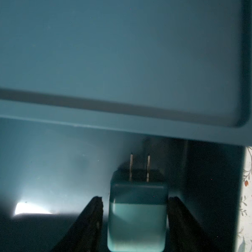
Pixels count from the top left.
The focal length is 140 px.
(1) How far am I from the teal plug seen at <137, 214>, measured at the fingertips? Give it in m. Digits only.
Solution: 0.008
